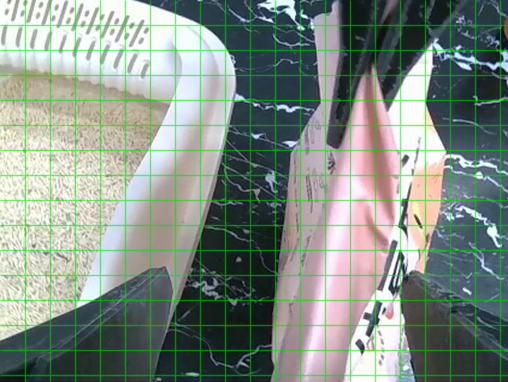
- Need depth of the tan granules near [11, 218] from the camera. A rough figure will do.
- 41 cm
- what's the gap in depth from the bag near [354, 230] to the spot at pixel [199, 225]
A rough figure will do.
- 22 cm
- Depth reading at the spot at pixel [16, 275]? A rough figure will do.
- 39 cm
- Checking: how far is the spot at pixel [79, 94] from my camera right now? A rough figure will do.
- 48 cm
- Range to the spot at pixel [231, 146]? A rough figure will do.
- 46 cm
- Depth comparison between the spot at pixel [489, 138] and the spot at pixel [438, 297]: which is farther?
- the spot at pixel [489, 138]
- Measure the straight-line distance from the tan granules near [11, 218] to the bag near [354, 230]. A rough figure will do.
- 37 cm
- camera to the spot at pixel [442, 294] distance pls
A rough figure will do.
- 12 cm
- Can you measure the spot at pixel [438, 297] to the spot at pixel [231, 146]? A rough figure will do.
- 36 cm
